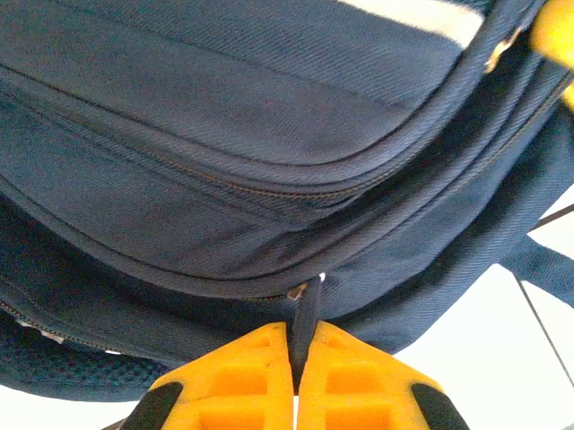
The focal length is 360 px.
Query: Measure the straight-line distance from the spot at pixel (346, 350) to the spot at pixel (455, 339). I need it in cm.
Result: My estimate is 13.6 cm.
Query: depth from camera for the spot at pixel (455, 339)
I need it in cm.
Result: I'd say 18.5 cm.
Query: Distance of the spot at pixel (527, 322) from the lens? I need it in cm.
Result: I'd say 18.6 cm.
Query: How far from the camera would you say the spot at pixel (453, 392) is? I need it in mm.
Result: 182 mm, roughly.
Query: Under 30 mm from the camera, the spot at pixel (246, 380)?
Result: no
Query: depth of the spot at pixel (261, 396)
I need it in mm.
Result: Approximately 60 mm.
